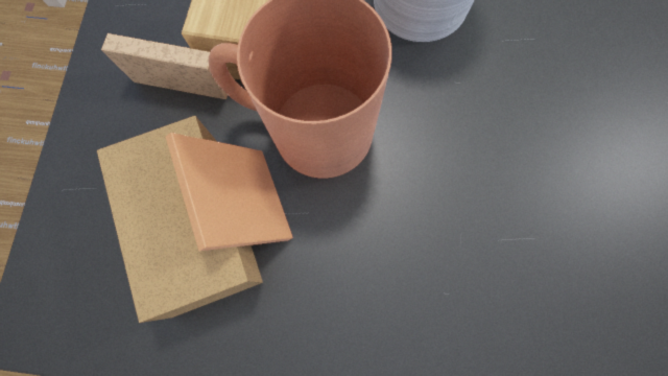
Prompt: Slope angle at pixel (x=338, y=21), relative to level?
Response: around 89 degrees

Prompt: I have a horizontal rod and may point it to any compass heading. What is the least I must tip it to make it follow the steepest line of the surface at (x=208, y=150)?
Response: around 61 degrees

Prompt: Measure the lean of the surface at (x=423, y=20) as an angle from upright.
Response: around 2 degrees

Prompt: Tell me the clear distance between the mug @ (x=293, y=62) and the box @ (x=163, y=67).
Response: around 1.3 cm

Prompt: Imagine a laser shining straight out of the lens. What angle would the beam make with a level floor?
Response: around 76 degrees

